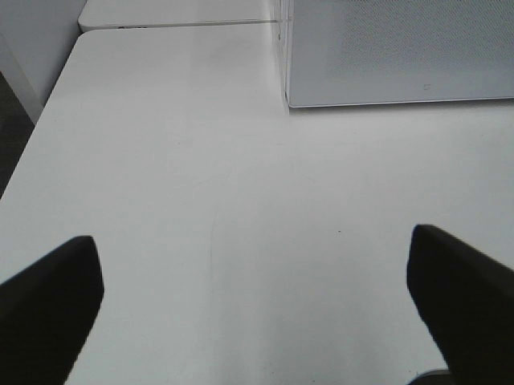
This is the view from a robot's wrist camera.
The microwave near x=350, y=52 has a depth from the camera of 48.1 cm.
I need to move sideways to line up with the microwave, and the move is 12.0 cm to the right.
